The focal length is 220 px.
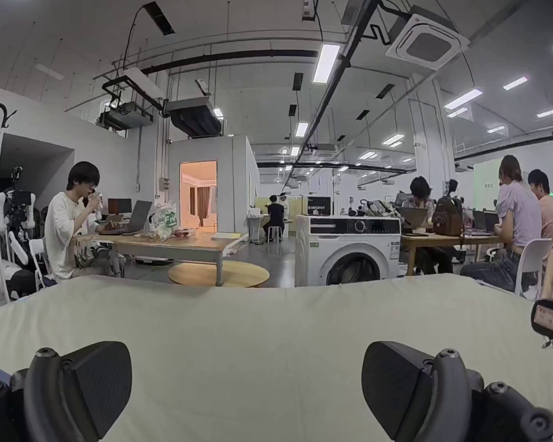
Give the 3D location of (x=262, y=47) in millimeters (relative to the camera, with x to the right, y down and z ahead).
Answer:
(-151, -3970, 4079)

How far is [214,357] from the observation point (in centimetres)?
38.2

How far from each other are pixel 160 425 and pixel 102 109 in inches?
255.47

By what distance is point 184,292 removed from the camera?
2.495ft

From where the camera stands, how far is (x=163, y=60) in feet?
13.55

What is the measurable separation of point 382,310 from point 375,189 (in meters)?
7.94

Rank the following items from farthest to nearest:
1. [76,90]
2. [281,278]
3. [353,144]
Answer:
[353,144]
[76,90]
[281,278]

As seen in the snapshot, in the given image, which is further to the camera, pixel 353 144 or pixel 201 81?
pixel 353 144

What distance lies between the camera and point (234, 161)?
6.01 metres

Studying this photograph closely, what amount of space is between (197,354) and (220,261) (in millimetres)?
788

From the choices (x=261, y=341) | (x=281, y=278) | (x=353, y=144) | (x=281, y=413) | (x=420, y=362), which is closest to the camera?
(x=420, y=362)

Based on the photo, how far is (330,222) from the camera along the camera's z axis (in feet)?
3.99

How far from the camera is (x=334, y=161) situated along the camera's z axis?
8.03 meters

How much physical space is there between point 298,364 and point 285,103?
8.37m

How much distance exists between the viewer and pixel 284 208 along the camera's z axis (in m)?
5.96

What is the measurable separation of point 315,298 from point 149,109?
6268 mm

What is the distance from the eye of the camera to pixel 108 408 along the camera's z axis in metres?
0.05

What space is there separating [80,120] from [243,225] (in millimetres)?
4954

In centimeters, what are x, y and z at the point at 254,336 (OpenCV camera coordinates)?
(-4.6, 27.9, 48.6)

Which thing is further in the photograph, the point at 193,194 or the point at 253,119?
the point at 253,119

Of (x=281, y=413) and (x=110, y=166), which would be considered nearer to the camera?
(x=281, y=413)

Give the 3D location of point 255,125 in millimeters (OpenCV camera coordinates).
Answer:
(-686, -3506, 7667)

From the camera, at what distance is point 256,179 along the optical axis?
7.31 metres
